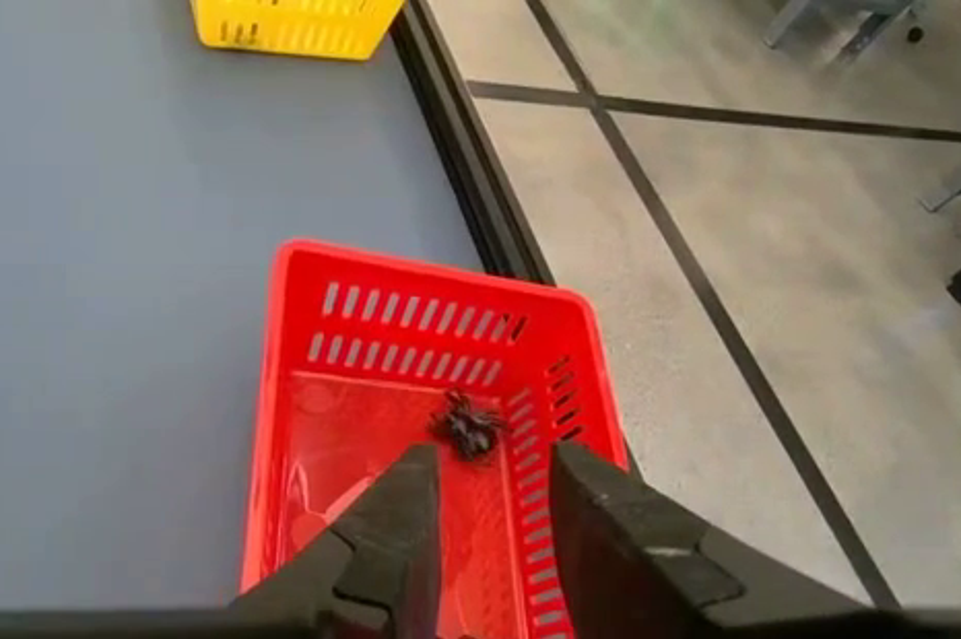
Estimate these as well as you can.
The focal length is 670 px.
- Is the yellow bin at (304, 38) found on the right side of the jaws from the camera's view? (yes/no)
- no
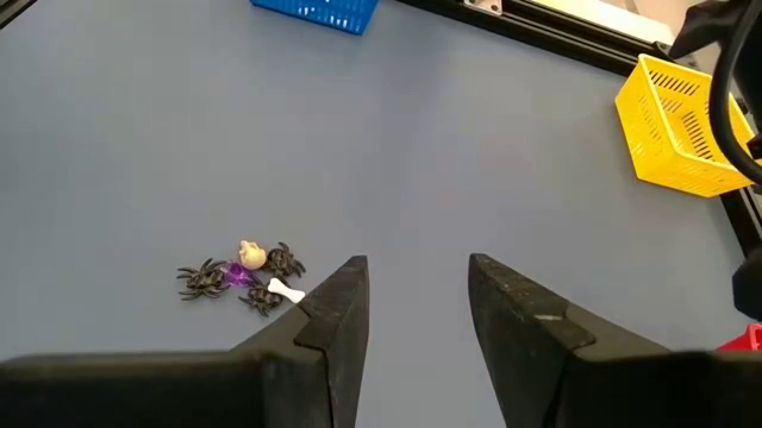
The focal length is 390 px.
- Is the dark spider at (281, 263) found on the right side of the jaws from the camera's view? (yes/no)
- no
